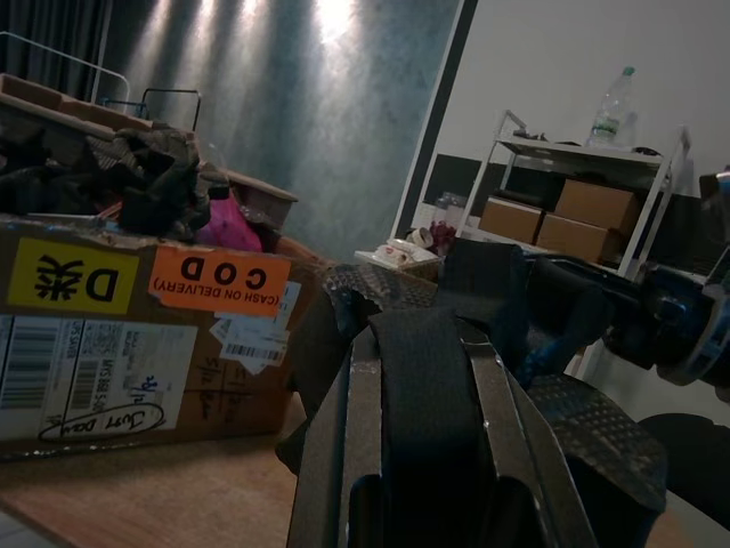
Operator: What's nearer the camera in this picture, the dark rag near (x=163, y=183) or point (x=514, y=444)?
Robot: Point (x=514, y=444)
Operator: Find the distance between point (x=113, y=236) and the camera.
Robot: About 34.4 cm
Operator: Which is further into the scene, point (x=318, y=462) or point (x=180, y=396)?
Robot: Point (x=180, y=396)
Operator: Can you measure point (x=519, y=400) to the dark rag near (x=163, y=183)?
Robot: About 38.0 cm
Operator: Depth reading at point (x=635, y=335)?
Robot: About 29.4 cm
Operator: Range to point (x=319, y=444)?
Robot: About 6.9 cm
